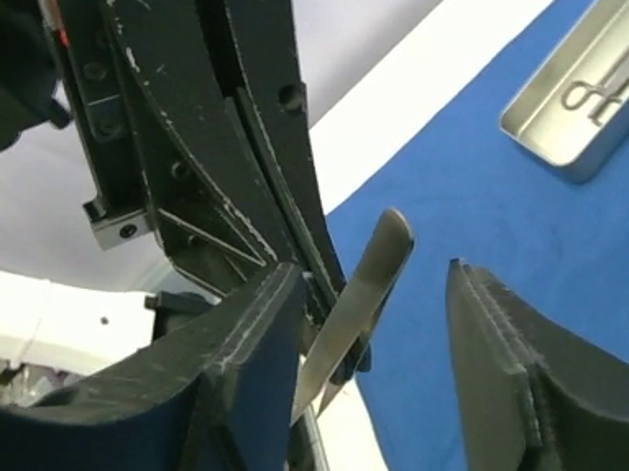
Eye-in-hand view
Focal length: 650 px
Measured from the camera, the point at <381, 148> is 0.64 m away.
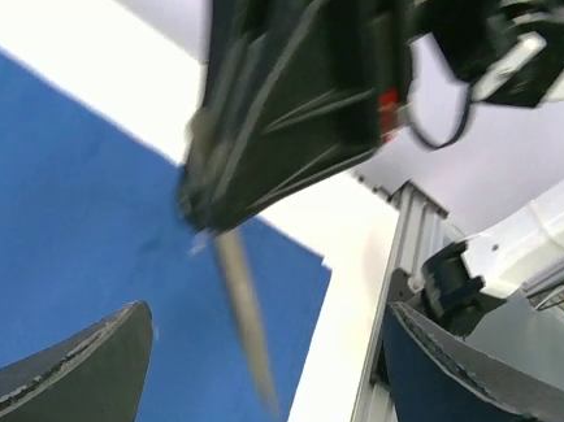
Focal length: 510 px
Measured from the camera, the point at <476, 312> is 0.54 m away.
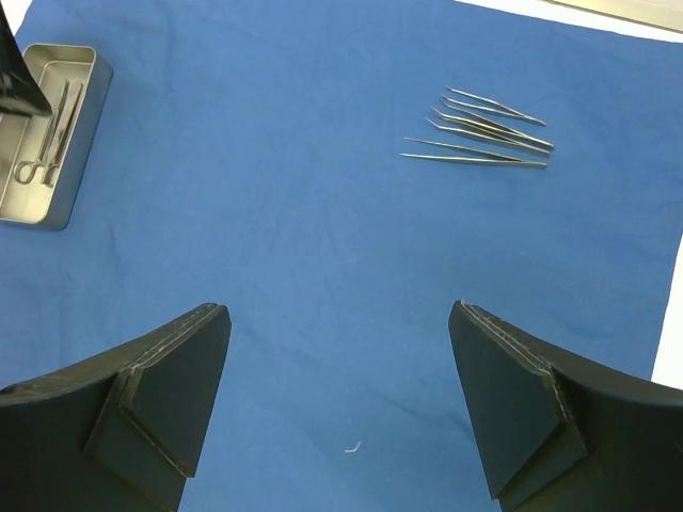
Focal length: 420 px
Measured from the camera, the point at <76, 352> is 0.40 m away.
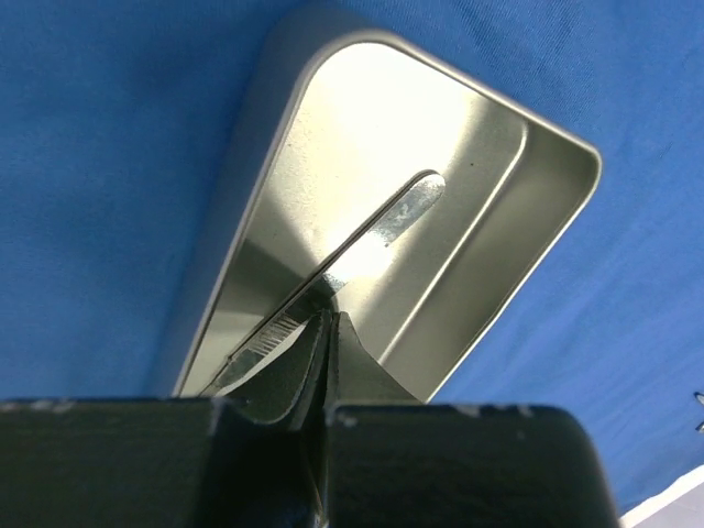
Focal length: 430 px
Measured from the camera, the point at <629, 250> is 0.19 m away.
